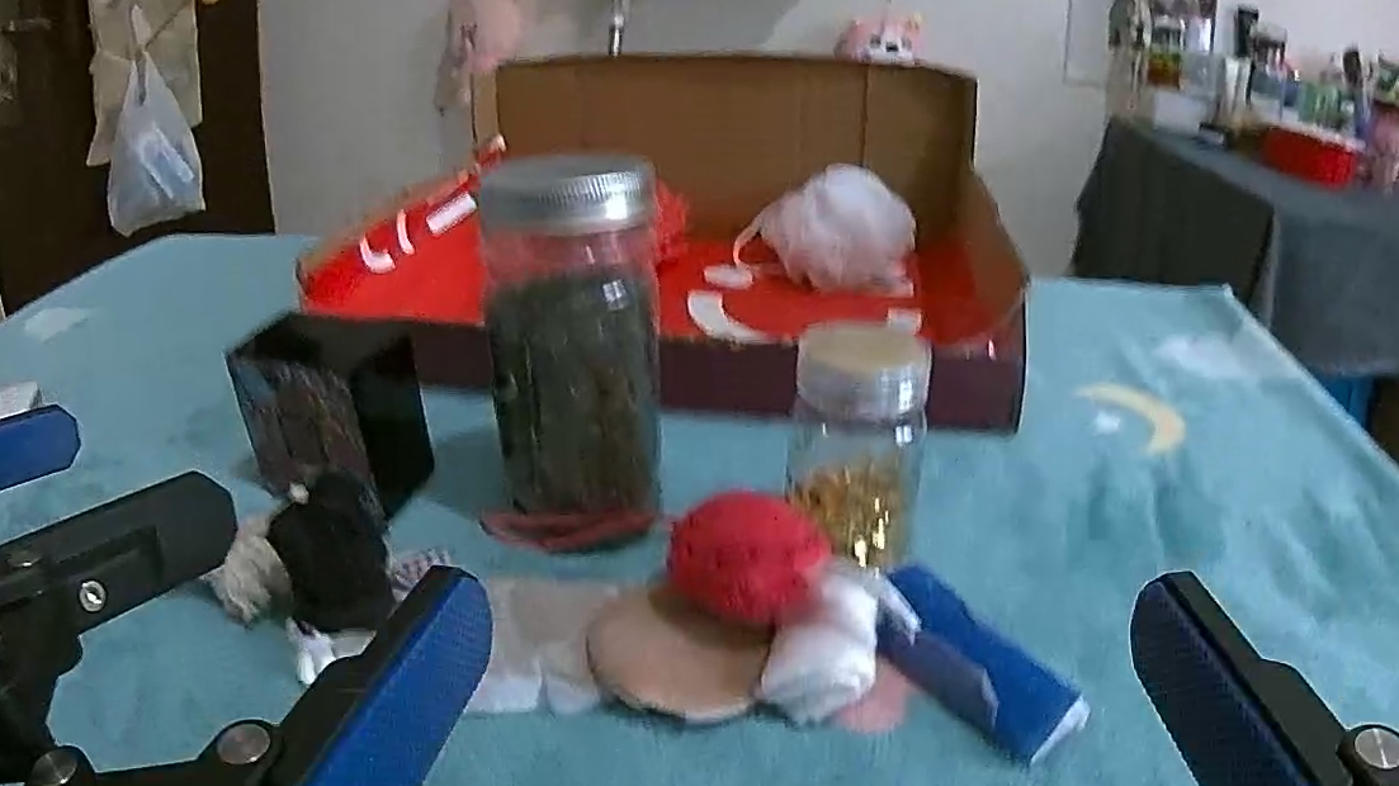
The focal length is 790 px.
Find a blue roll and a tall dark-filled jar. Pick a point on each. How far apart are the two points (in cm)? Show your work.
Blue roll: at (979, 672), depth ≈ 19.5 cm
Tall dark-filled jar: at (571, 330), depth ≈ 22.3 cm
Offset in the image plane ≈ 14.8 cm
Depth offset = 22.3 − 19.5 = 2.8 cm
Total distance = √(offset in the image plane² + depth offset²) = √(14.8² + 2.8²) = 15.1 cm
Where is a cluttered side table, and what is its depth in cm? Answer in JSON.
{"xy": [1397, 255], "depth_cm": 71.7}
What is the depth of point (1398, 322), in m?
0.747
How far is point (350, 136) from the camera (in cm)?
146.8
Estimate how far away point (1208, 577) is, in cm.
24.7
